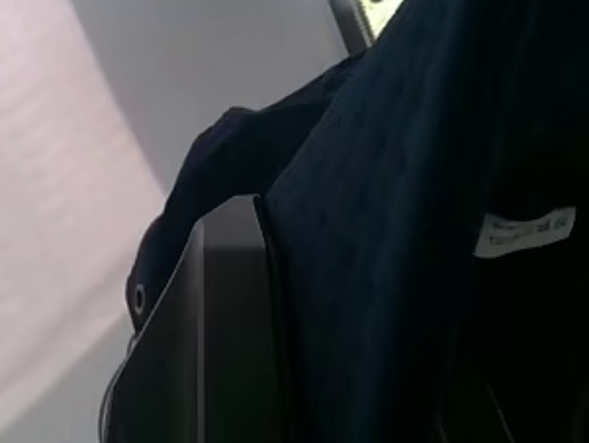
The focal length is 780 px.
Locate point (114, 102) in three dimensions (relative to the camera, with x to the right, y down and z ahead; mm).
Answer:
(-196, -129, 820)

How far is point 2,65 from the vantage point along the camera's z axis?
2.410ft

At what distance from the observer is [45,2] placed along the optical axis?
0.761 meters

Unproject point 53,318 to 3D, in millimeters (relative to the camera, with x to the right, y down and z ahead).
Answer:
(-250, 101, 789)

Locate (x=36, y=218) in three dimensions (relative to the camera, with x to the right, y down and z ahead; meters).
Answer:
(-0.266, -0.003, 0.774)

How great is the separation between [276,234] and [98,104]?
76.7cm

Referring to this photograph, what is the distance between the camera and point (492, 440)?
0.073 m

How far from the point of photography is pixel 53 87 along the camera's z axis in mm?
775

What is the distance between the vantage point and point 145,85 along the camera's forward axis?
0.841 meters

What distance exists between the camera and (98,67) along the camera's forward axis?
80.7 centimetres

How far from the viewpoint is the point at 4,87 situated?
2.424 feet

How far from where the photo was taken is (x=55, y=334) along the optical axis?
0.788m

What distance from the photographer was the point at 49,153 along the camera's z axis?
2.558 ft
